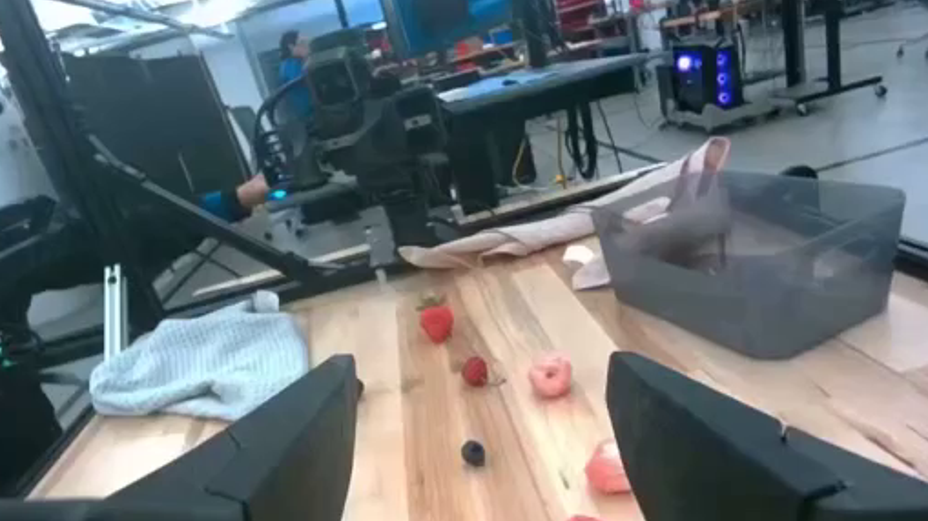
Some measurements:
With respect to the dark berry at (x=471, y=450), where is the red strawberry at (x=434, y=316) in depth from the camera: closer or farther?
farther
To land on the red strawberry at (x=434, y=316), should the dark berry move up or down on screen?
up
